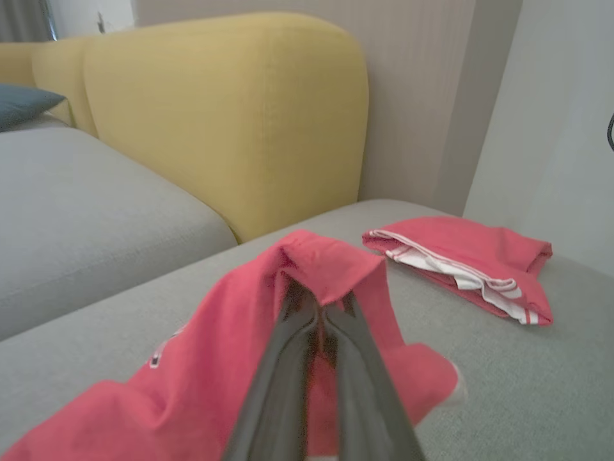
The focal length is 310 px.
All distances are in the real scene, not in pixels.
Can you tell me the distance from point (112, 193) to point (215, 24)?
0.384 meters

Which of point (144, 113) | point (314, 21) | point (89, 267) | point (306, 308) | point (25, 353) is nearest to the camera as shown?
point (306, 308)

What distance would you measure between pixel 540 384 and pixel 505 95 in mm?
715

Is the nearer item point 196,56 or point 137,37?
point 196,56

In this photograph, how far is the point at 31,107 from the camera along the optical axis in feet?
4.108

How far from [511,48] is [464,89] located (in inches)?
9.18

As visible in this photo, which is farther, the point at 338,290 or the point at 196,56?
the point at 196,56

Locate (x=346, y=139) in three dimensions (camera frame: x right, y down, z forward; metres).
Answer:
(0.085, -0.191, 0.662)

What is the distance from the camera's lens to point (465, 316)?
1.031ft

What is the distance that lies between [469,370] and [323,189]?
472 mm

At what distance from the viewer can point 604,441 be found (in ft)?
0.692

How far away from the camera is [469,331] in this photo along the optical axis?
0.296m

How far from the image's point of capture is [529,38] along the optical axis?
2.185ft

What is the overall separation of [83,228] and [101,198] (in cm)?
11.9

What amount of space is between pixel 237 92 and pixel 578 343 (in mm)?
580

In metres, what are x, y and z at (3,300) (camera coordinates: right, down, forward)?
(-0.387, 0.089, 0.392)

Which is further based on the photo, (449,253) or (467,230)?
(467,230)

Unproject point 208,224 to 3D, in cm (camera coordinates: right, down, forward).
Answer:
(-18.6, -1.1, 60.3)

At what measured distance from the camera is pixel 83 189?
631 millimetres

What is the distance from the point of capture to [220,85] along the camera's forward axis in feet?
1.864

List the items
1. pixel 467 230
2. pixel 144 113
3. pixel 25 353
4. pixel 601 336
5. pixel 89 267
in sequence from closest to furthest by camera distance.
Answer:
pixel 25 353 < pixel 601 336 < pixel 467 230 < pixel 89 267 < pixel 144 113

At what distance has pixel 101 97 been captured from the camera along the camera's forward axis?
110.2 centimetres

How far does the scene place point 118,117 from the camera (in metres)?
1.020
